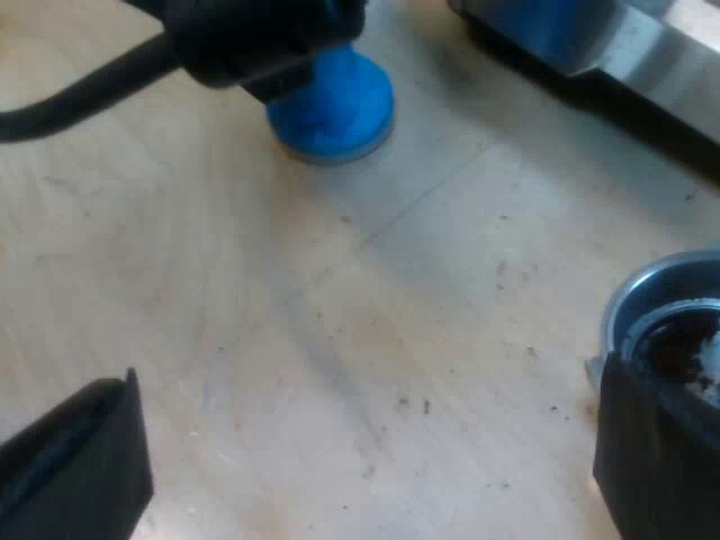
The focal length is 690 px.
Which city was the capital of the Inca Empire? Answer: Cusco was the capital of the Inca Empire.
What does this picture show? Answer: The picture shows a gripper's view of a speckled light wooden surface with a round metal container, a black and blue object, and a shiny metal object on or above it.
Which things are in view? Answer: Wooden surface, blue disc-shaped piece, black object, metal container, shiny metal object, gripper fingers
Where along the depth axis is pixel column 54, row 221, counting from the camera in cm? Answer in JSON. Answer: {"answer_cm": 26.5}
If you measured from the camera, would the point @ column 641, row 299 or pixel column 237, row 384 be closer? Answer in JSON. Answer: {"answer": "point @ column 641, row 299"}
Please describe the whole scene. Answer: A light wooden surface is scattered with small dark specks. A black object with a cable-like part and a round blue piece is at the top, a shiny metal object is in the upper right corner, and a round metal container with dark contents is at the right. Two dark gripper fingers reach in from the lower corners.
